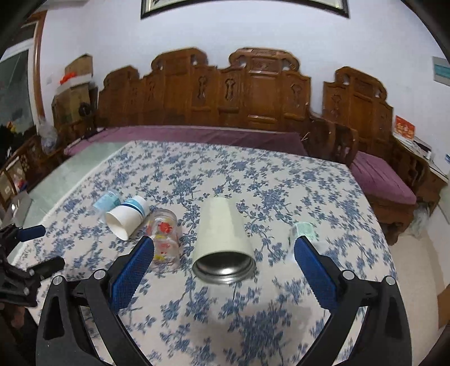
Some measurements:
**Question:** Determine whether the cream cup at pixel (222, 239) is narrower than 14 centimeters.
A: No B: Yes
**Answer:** B

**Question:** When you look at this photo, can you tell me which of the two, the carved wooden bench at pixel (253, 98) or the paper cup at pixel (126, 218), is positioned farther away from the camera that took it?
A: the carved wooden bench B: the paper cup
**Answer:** A

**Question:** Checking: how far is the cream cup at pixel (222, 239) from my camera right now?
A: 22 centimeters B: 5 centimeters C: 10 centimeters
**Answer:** A

